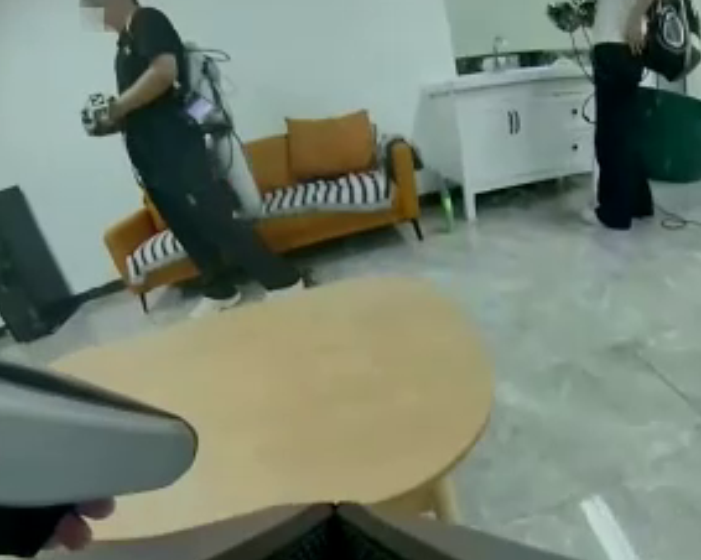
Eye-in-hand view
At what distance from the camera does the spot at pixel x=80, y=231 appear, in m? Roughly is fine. 2.37m
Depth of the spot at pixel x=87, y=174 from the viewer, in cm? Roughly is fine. 223cm
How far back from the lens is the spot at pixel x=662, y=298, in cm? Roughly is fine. 114cm
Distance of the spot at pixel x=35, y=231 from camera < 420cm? yes
